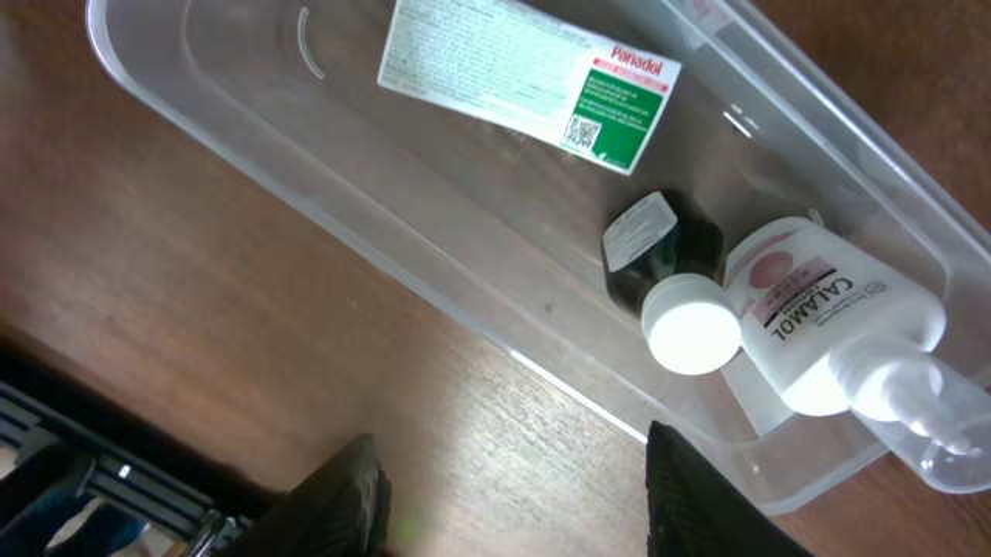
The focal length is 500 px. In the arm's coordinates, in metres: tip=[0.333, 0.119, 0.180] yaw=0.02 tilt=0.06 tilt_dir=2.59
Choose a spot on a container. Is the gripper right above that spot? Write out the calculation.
Container: pixel (469, 208)
Where the gripper would land: (511, 204)
Gap right in the picture ~ -0.023 m
Gap up in the picture ~ -0.003 m
Picture right, in the arm's axes = (cos(yaw), sin(yaw)) = (cos(0.02), sin(0.02)) = (1.000, 0.020)
Picture up, in the arm's axes = (-sin(yaw), cos(yaw)) = (-0.020, 1.000)
Move = gap right * picture right + gap up * picture up = -0.023 * (1.000, 0.020) + (-0.003) * (-0.020, 1.000) = (-0.023, -0.003) m
Target = tip + move = (0.333, 0.119) + (-0.023, -0.003) = (0.310, 0.116) m
Length of the move = sqrt((-0.023)**2 + (-0.003)**2) = 0.023 m
Lined up (within 0.02 m)? 0.023 >= 0.02, so no
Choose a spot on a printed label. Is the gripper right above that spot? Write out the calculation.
Printed label: pixel (648, 218)
Where the gripper would land: (511, 204)
Gap right in the picture ~ 0.061 m
Gap up in the picture ~ 0.006 m (measured in the arm's xy plane; from this camera angle, the point appears below the landing spot)
Picture right, in the arm's axes = (cos(yaw), sin(yaw)) = (cos(0.02), sin(0.02)) = (1.000, 0.020)
Picture up, in the arm's axes = (-sin(yaw), cos(yaw)) = (-0.020, 1.000)
Move = gap right * picture right + gap up * picture up = 0.061 * (1.000, 0.020) + 0.006 * (-0.020, 1.000) = (0.061, 0.007) m
Target = tip + move = (0.333, 0.119) + (0.061, 0.007) = (0.394, 0.126) m
Length of the move = sqrt(0.061**2 + 0.007**2) = 0.061 m
Lined up (within 0.02 m)? 0.061 >= 0.02, so no
